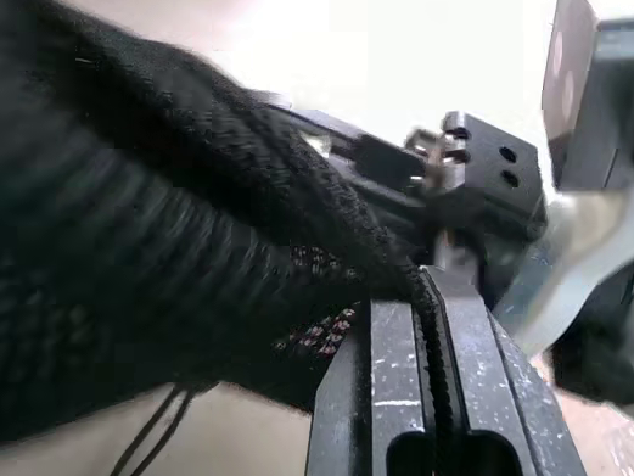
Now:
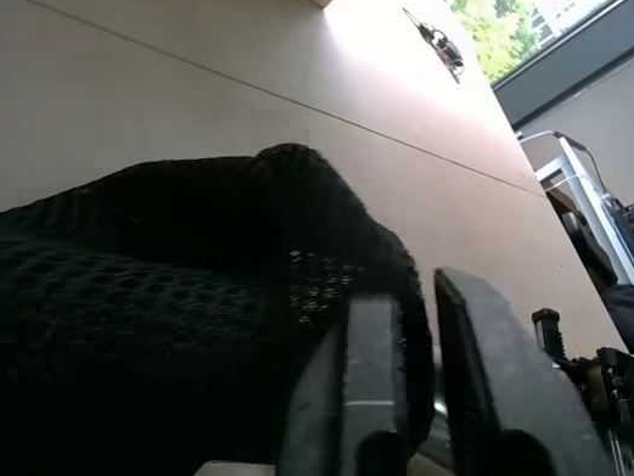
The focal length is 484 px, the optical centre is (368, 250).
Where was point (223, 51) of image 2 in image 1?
out of view
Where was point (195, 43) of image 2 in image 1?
out of view
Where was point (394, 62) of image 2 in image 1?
out of view
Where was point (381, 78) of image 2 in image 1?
out of view
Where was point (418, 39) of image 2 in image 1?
out of view
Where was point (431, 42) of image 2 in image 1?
out of view
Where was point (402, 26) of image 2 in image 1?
out of view
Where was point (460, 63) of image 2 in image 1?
out of view
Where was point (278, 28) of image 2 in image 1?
out of view
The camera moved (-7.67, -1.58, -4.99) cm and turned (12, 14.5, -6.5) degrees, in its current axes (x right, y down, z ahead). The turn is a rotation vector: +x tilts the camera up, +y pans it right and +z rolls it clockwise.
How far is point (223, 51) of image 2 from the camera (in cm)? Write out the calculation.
Same point in image 1: out of view, so can't triangulate
Estimated depth ≈ 24.9 cm
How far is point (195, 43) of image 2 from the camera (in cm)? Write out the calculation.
Same point in image 1: out of view, so can't triangulate
Estimated depth ≈ 23.4 cm
